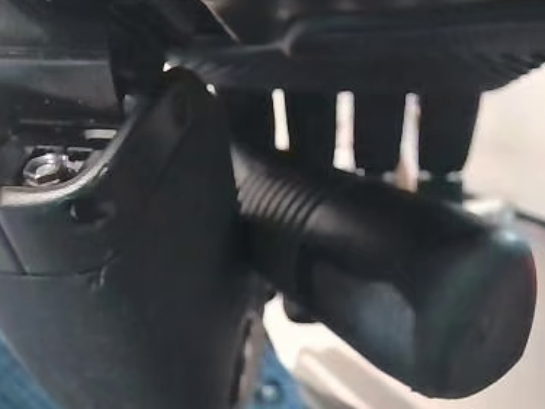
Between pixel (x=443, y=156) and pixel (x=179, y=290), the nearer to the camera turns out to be pixel (x=179, y=290).
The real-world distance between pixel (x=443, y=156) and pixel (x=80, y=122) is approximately 0.087 meters.
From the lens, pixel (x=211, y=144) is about 0.073 meters away.
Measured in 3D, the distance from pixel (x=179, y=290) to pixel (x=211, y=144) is 0.024 meters.
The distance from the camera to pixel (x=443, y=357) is 0.069 meters.
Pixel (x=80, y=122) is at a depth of 0.065 meters.
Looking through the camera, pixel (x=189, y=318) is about 0.074 meters away.
